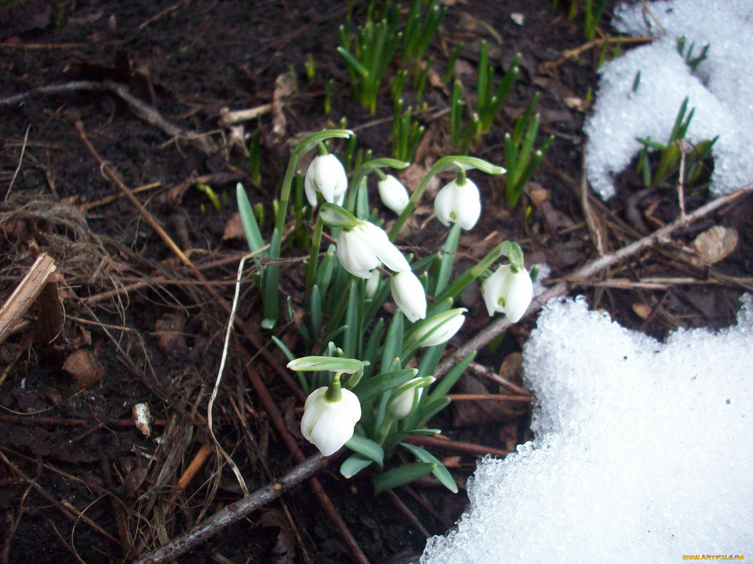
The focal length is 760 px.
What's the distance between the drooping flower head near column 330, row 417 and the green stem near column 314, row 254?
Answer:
3 in.
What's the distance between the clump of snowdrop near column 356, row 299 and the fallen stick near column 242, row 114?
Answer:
6 in.
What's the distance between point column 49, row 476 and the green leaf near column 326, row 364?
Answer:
4 in.
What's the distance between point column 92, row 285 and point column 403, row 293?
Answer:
5 in.
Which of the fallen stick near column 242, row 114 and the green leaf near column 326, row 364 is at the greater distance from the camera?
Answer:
The fallen stick.
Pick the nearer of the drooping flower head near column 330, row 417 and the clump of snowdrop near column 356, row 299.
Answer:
The drooping flower head.
